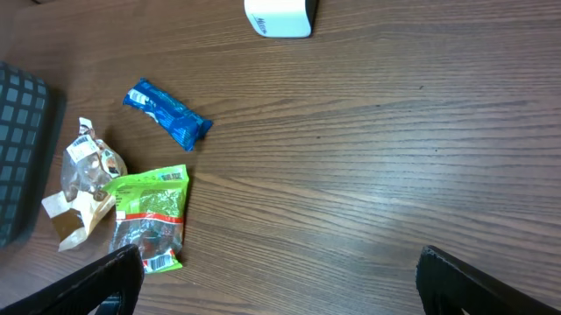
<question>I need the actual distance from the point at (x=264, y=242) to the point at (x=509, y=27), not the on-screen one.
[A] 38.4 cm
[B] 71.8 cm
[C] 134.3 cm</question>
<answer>A</answer>
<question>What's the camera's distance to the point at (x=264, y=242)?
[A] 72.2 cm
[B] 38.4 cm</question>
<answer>B</answer>
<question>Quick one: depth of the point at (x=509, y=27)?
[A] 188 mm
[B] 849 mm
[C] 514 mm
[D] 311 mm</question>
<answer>D</answer>
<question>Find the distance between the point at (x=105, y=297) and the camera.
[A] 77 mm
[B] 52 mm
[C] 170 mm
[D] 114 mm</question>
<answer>A</answer>
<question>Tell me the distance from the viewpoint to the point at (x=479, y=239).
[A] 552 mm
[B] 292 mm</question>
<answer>B</answer>
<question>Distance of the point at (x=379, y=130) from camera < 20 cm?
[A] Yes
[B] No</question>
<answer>B</answer>
